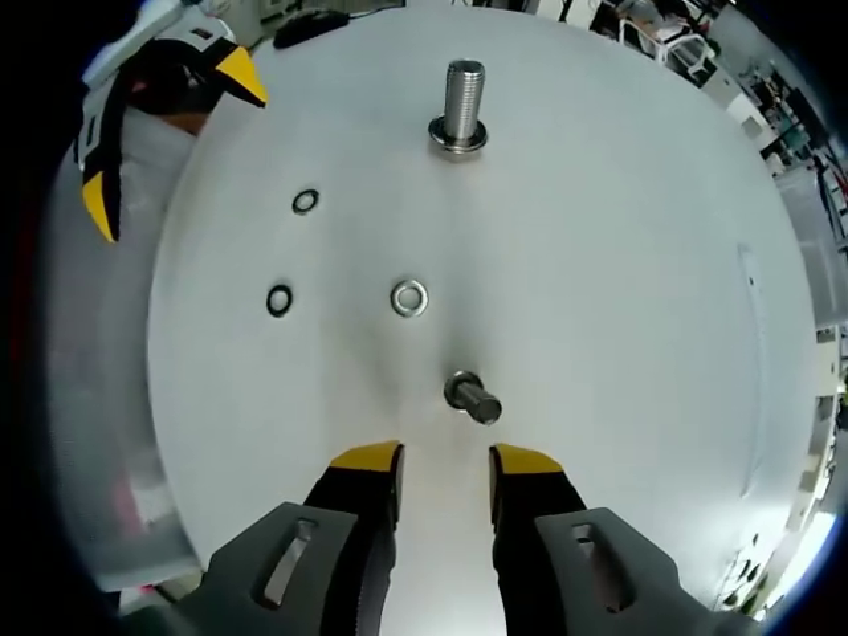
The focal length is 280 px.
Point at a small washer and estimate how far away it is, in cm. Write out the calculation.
Location: (411, 298)
Edge pixels: (391, 298), (428, 298)
Span in pixels = 428 − 391 = 37 px
Real span ≈ 1.9 cm
Distance from the camera = focal length × real span ÷ span in pixels = 280 × 1.9 ÷ 37 = 14.4 cm
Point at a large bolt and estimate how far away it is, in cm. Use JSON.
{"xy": [457, 131], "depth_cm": 13.3}
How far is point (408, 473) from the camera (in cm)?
12.9
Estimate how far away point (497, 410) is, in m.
0.076
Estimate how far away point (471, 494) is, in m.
0.127
